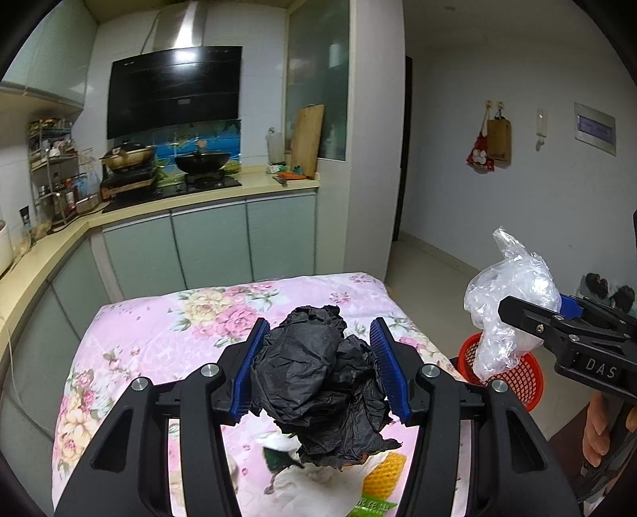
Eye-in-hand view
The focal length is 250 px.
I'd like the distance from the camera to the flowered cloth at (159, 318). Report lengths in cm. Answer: 39.2 cm or so.
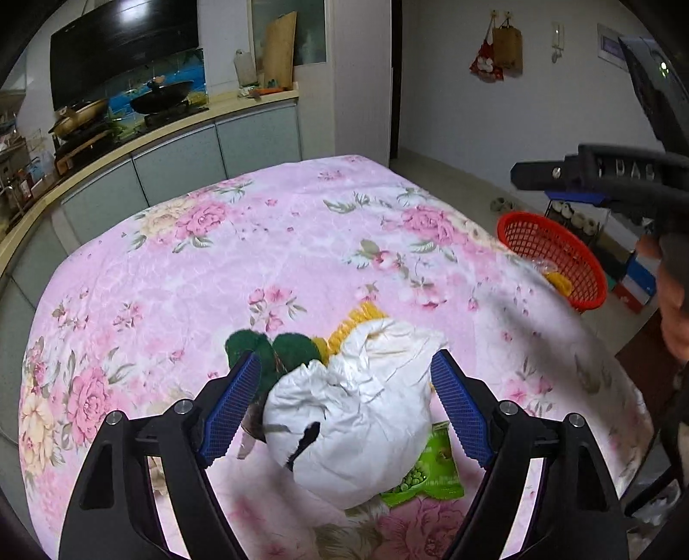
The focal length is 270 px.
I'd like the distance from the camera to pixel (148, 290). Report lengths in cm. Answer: 23.2 cm or so.
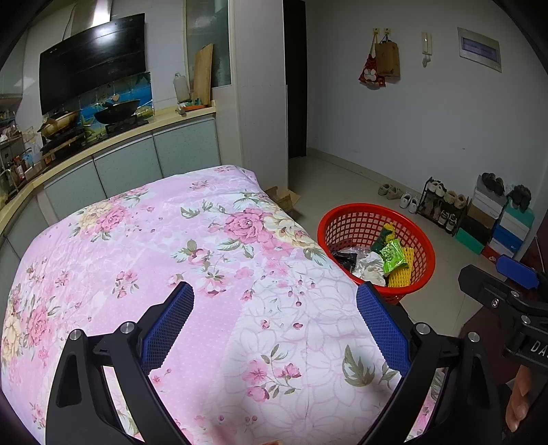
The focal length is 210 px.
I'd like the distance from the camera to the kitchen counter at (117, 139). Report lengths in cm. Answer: 80.5 cm or so.
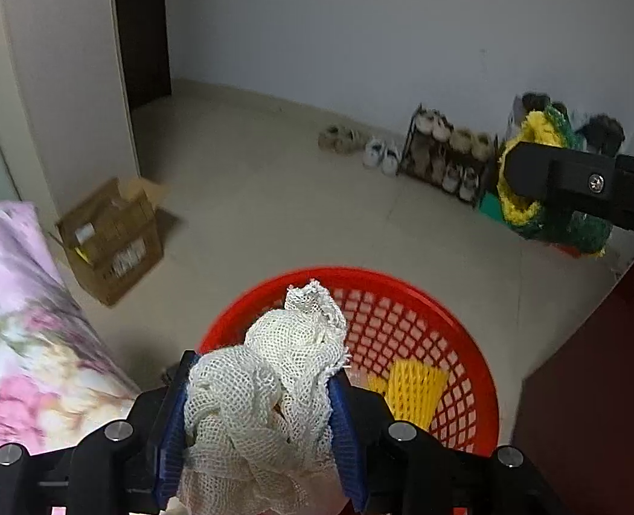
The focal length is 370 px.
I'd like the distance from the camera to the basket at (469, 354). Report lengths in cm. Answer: 25.4 cm or so.
